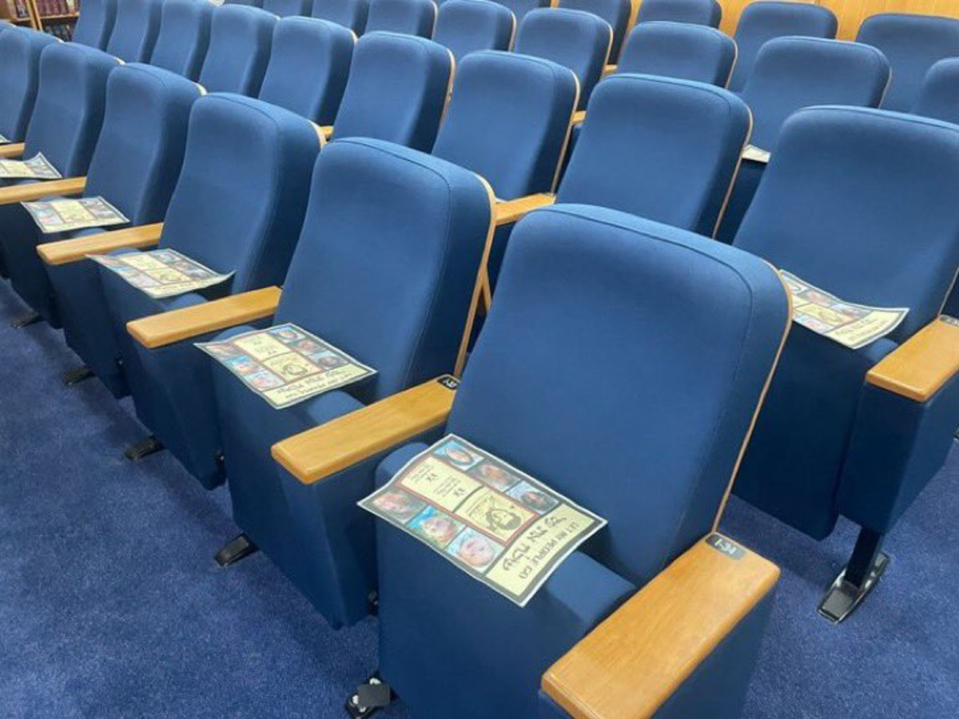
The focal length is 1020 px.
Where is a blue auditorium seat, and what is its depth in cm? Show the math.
Position in the image: (220, 240)
Endpoints: (160, 439), (264, 102)
Size in the image = √((264 - 160)² + (439 - 102)²) = 353 px
Actual size ≈ 86.1 cm
Depth = focal length · actual size / size in the image = 1020 · 86.1 / 353 = 248.8 cm
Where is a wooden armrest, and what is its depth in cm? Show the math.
Position in the image: (365, 431)
Endpoints: (284, 466), (455, 392)
Size in the image = √((455 - 284)² + (466 - 392)²) = 186 px
Actual size ≈ 33.8 cm
Depth = focal length · actual size / size in the image = 1020 · 33.8 / 186 = 185.4 cm
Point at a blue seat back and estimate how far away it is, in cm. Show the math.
Position in the image: (643, 380)
Endpoints: (600, 208), (646, 579)
Size in the image = √((646 - 600)² + (579 - 208)²) = 374 px
Actual size ≈ 59.7 cm
Depth = focal length · actual size / size in the image = 1020 · 59.7 / 374 = 162.8 cm
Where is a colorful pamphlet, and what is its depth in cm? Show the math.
Position in the image: (483, 517)
Endpoints: (389, 480), (571, 551)
Size in the image = √((571 - 389)² + (551 - 480)²) = 195 px
Actual size ≈ 31.2 cm
Depth = focal length · actual size / size in the image = 1020 · 31.2 / 195 = 163.2 cm
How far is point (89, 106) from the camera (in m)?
3.410
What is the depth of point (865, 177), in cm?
224.2
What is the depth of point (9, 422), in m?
3.002
